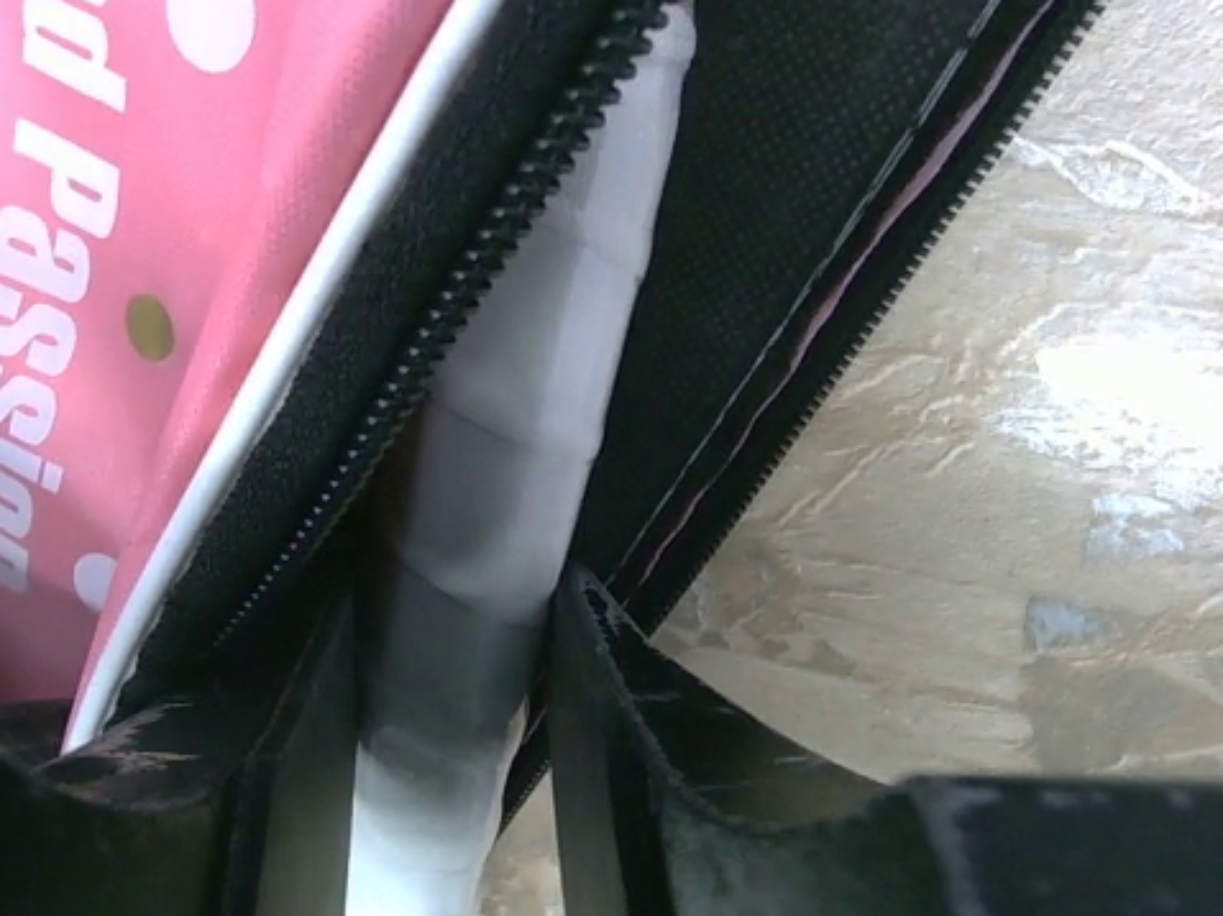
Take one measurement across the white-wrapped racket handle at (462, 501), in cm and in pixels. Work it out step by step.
Physical size ≈ 2.2 cm
Endpoints: (401, 486), (572, 530)
Size in pixels = sqrt((572 - 401)^2 + (530 - 486)^2) = 177 px
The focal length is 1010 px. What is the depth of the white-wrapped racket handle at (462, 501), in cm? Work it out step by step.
Distance = focal length * physical size / size in pixels = 1010 * 2.2 / 177 = 12.6 cm
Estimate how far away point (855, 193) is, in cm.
11.4
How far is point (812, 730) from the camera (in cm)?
15.2
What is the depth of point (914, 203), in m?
0.115
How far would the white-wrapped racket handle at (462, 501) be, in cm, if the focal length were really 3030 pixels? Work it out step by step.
Distance = focal length * physical size / size in pixels = 3030 * 2.2 / 177 = 37.7 cm
